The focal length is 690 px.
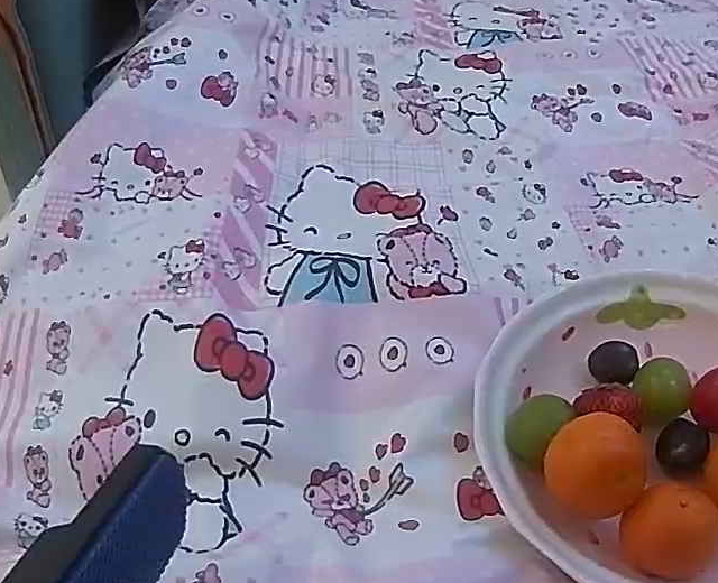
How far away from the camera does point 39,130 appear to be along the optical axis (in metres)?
0.49

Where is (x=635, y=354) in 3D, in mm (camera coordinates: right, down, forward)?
(140, 34, 332)

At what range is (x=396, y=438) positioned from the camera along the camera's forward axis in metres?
0.32

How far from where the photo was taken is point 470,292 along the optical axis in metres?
0.36

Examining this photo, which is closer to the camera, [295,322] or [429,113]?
[295,322]

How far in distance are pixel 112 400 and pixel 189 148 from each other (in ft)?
0.64

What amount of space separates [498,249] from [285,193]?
14.0 centimetres

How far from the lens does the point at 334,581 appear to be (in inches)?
10.11

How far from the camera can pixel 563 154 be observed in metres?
0.47

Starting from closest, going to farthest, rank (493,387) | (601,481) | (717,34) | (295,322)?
(601,481)
(493,387)
(295,322)
(717,34)

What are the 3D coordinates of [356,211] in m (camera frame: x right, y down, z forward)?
(-0.002, -0.050, 0.432)

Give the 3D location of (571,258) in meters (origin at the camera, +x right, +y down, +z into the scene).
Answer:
(0.123, -0.019, 0.389)

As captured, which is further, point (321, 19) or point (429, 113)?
point (321, 19)

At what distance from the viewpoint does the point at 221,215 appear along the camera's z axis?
1.304ft

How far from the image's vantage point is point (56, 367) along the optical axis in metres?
0.33

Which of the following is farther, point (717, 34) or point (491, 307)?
point (717, 34)

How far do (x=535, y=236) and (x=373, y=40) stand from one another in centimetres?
29.2

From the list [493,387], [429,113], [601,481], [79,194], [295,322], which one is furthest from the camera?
[429,113]

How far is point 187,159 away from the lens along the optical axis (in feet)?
1.45

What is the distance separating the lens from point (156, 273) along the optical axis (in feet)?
1.20

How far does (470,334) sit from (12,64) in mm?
387

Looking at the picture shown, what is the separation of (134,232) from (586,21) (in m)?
0.50

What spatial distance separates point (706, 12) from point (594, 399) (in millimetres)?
558
